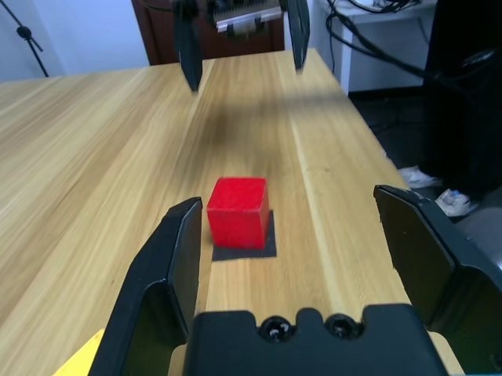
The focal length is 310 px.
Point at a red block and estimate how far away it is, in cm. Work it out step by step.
Location: (238, 205)
Edges: (236, 247), (239, 177)
Size in pixels = sqrt((239 - 236)^2 + (247 - 177)^2) = 70 px
True size ≈ 5.4 cm
Distance = focal length * true size / size in pixels = 310 * 5.4 / 70 = 23.9 cm
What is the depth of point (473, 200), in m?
1.19
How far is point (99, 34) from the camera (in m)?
1.84
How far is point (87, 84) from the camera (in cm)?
60.5
